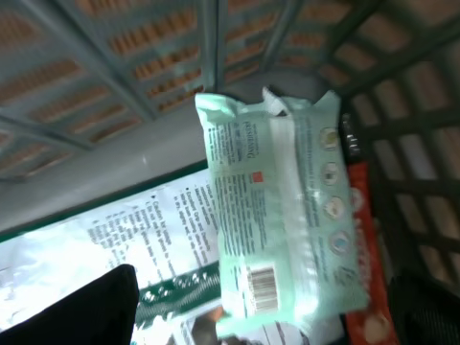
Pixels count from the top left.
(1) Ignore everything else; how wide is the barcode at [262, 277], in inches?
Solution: The barcode at [262, 277] measures 0.5 inches across.
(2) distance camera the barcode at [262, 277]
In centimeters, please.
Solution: The barcode at [262, 277] appears at a camera distance of 16.0 centimeters.
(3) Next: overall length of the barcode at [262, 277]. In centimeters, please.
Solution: End to end, the barcode at [262, 277] spans about 2.3 centimeters.
